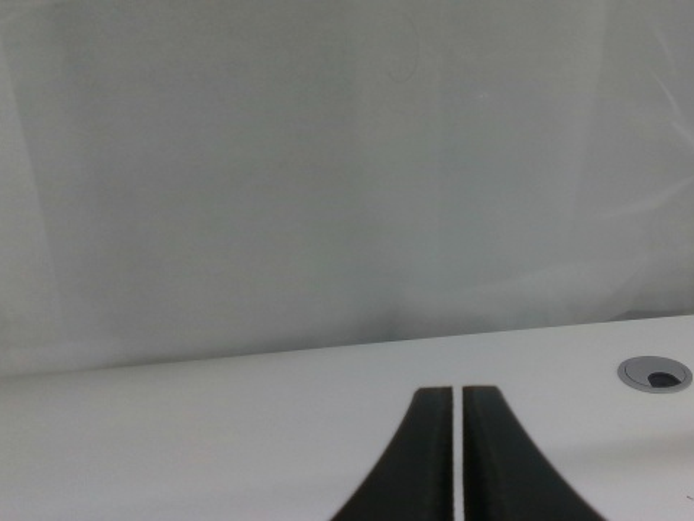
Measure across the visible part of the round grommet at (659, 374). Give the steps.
Physical size ≈ 5.9 cm
Edge pixels: (618, 374), (691, 374)
Size in pixels = 691 - 618 = 73 px
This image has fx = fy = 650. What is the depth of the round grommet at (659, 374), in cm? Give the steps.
Depth = focal length × physical size / size in pixels = 650 × 5.9 / 73 = 52.5 cm
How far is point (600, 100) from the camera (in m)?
0.597
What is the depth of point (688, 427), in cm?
47.0
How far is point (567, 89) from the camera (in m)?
0.587
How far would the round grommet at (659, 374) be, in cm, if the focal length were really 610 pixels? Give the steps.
Depth = focal length × physical size / size in pixels = 610 × 5.9 / 73 = 49.3 cm
